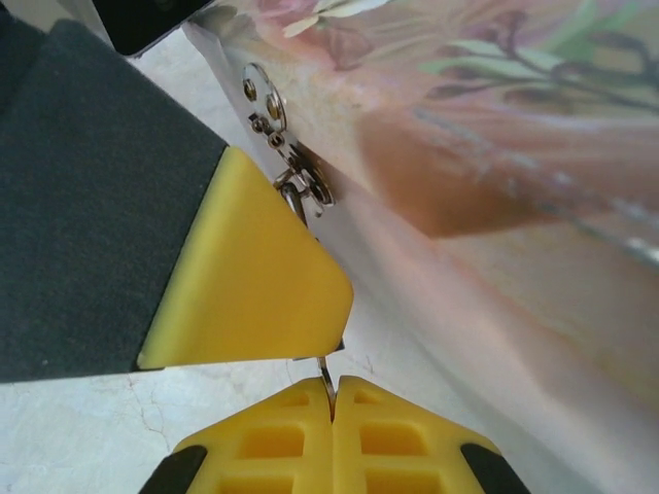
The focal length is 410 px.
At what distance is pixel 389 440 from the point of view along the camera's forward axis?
0.238 feet

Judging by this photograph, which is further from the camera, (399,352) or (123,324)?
(399,352)

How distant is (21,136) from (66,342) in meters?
0.03

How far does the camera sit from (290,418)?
2.85 inches

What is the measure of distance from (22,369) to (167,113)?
1.57 inches

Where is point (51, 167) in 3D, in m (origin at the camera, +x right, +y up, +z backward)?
(-0.037, 0.011, -0.054)

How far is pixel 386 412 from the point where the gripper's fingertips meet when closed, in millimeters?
22

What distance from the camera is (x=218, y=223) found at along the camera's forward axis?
0.06 metres

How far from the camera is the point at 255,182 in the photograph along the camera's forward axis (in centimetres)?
6.4

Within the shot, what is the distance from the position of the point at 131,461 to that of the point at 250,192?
212 mm

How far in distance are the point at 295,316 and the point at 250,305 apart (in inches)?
0.41

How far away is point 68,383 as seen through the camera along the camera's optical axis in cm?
25.9

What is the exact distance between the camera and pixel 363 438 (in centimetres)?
7.1

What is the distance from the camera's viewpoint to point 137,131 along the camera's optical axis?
0.193 feet

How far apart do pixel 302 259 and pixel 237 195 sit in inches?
0.69

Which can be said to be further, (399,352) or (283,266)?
(399,352)

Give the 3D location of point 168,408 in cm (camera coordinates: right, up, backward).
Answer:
(-8.4, -8.6, -21.6)

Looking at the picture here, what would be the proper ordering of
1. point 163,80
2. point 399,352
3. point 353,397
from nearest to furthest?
1. point 353,397
2. point 399,352
3. point 163,80

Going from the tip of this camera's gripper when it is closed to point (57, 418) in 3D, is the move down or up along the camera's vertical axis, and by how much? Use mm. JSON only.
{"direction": "down", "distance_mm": 71}

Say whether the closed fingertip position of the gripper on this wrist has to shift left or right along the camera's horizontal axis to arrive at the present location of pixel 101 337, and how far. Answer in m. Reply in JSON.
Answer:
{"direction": "left", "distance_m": 0.031}

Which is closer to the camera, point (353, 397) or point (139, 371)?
point (139, 371)

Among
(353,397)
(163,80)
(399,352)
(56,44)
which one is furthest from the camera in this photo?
(163,80)

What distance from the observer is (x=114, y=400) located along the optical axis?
0.23 m

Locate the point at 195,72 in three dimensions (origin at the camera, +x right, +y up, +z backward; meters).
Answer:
(-0.122, 0.165, -0.378)

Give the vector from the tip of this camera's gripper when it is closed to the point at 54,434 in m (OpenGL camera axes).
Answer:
(-0.166, -0.078, -0.151)

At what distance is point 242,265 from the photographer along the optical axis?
0.06 m

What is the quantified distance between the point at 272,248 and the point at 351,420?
33mm
